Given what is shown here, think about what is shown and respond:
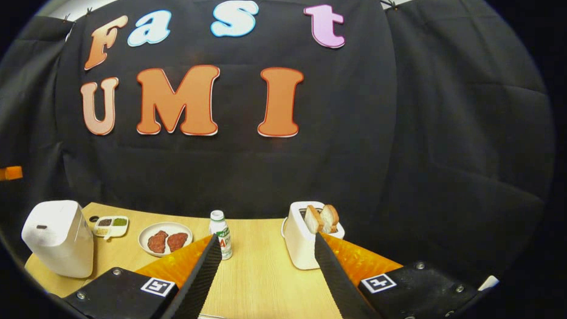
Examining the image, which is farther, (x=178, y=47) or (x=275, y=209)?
(x=275, y=209)

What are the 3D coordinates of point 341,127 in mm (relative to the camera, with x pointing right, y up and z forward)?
(249, 150, 803)

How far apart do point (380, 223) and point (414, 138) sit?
51.7cm

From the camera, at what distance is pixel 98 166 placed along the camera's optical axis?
0.622 m

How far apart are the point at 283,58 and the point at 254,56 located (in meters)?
0.114

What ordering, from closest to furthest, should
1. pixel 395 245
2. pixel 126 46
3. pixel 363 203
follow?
pixel 126 46 < pixel 395 245 < pixel 363 203

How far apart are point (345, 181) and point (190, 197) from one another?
0.705m

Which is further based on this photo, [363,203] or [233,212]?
[363,203]

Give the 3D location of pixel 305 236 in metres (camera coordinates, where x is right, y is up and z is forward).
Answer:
(0.057, -0.205, 0.427)

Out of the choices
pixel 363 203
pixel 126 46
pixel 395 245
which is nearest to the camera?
pixel 126 46

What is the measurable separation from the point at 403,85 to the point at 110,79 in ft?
4.489

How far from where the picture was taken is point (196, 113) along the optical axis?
2.176 feet

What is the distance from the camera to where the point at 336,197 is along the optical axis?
904 mm

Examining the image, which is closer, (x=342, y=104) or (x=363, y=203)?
(x=342, y=104)

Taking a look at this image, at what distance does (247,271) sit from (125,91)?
2.926ft

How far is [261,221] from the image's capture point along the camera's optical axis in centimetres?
75.3

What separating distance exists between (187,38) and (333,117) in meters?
0.708

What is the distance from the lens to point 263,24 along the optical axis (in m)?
0.601

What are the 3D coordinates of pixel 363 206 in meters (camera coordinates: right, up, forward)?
(0.429, -0.282, 0.960)

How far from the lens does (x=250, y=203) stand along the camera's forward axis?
824mm

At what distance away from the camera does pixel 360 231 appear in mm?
962

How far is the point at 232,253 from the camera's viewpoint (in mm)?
559

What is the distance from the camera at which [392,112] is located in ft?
2.770
